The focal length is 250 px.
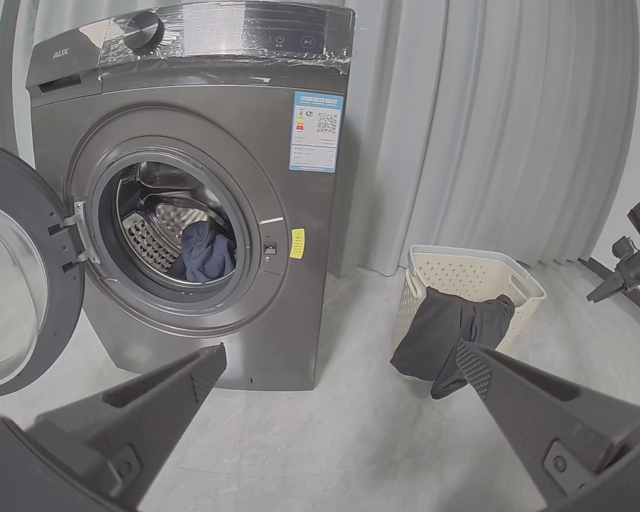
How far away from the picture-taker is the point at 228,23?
227mm

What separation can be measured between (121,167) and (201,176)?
14.6 centimetres

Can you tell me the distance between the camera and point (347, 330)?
0.88m

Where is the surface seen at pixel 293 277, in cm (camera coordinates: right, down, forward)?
(-4.6, 3.8, 44.1)

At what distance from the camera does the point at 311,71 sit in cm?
26.8

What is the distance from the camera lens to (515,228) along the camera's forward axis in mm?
1137

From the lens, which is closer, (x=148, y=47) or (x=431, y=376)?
(x=148, y=47)

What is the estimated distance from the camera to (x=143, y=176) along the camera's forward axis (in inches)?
23.95

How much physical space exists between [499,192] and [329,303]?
97.2 cm

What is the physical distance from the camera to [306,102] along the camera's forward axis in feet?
0.96

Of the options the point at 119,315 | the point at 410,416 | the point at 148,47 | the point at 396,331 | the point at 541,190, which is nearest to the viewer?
the point at 148,47

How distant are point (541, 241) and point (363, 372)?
1.37 meters

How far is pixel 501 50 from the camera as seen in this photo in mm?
628

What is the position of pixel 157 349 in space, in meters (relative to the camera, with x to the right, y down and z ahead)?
(-0.396, 0.238, 0.538)

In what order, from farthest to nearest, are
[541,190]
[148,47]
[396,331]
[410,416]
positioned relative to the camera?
[541,190] > [396,331] > [410,416] > [148,47]

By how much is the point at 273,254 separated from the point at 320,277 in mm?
91

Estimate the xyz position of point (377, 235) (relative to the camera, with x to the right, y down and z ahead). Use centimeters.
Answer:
(26.1, -9.1, 110.4)

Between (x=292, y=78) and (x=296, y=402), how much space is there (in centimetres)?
72.7

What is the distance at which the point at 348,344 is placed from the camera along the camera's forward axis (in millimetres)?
820

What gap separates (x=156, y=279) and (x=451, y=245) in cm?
121.0

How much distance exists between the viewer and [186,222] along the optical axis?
0.70 metres

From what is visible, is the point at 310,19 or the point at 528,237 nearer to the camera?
the point at 310,19

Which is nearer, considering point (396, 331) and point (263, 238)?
point (263, 238)
